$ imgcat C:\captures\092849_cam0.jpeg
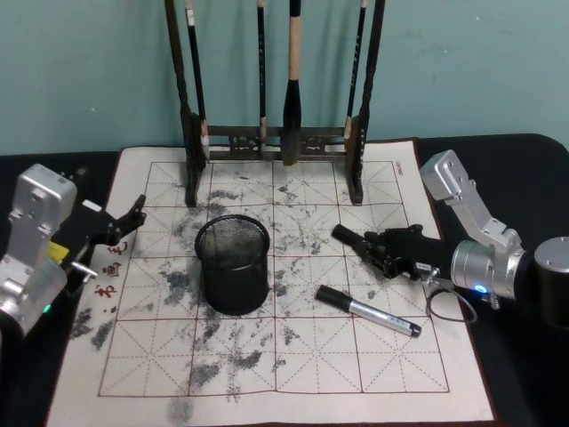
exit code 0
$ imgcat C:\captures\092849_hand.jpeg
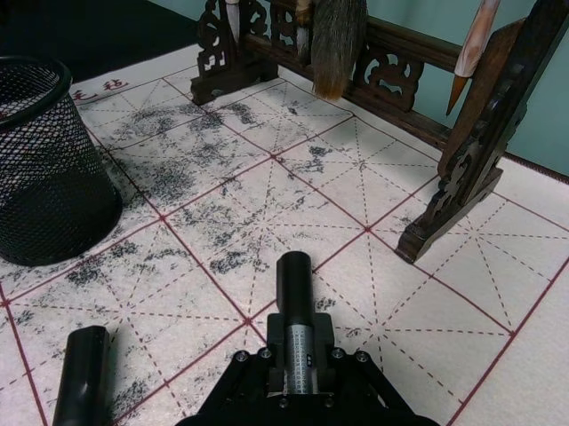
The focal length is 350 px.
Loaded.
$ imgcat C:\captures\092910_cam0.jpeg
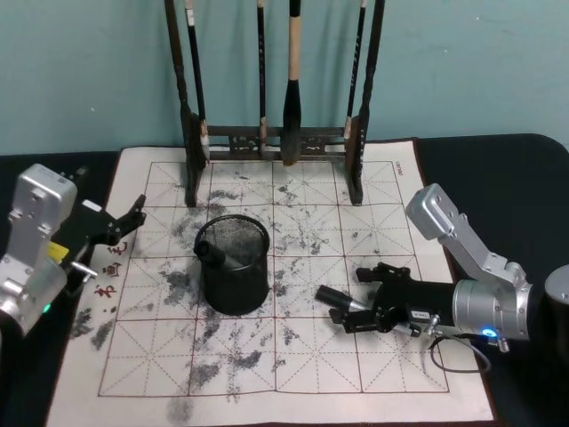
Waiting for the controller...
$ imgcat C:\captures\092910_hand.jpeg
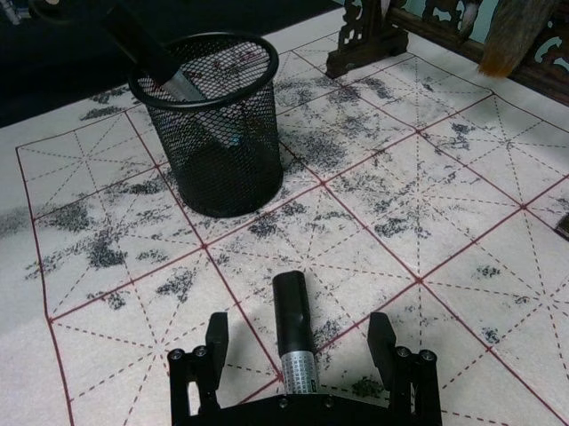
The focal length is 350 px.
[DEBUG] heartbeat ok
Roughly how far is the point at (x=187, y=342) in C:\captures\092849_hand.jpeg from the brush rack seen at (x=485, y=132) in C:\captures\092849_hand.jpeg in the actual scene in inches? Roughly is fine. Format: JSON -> {"estimate_in": 7}
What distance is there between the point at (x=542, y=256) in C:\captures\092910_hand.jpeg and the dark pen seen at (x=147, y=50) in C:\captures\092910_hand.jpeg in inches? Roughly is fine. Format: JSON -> {"estimate_in": 11}
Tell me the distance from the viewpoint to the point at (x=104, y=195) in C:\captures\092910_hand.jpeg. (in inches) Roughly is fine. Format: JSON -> {"estimate_in": 11}
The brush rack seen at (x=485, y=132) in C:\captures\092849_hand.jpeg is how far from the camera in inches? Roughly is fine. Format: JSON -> {"estimate_in": 7}
